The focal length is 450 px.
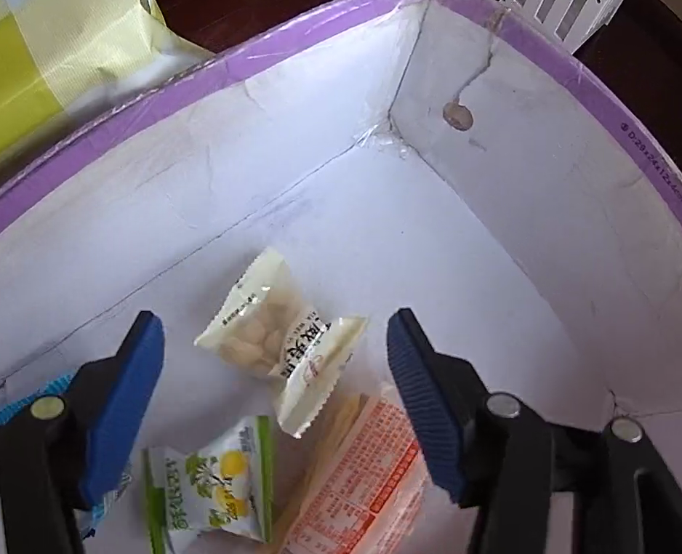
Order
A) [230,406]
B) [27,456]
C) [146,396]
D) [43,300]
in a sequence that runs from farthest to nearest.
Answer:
[230,406] → [43,300] → [146,396] → [27,456]

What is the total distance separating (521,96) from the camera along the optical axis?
0.175 meters

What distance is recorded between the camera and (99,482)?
0.065 metres

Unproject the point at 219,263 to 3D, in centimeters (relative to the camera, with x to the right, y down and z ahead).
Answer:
(-6.4, -0.6, 22.9)

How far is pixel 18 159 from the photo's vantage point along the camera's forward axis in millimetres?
112

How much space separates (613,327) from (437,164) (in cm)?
13.8

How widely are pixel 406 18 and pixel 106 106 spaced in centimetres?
12.5

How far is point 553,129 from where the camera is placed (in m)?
0.174

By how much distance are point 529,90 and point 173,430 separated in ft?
0.747

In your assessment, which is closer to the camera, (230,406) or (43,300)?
(43,300)

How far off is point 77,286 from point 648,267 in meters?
0.259

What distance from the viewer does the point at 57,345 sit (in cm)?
20.6

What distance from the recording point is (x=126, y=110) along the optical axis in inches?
4.76

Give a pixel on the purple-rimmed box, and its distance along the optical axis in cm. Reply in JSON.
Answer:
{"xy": [134, 115], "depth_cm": 12.4}

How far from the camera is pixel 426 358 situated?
9.5 centimetres

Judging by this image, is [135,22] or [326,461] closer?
[135,22]

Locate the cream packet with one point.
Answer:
(278, 342)

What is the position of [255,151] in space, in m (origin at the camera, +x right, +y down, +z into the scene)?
(-0.037, -0.055, 0.188)

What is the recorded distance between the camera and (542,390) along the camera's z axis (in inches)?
9.05
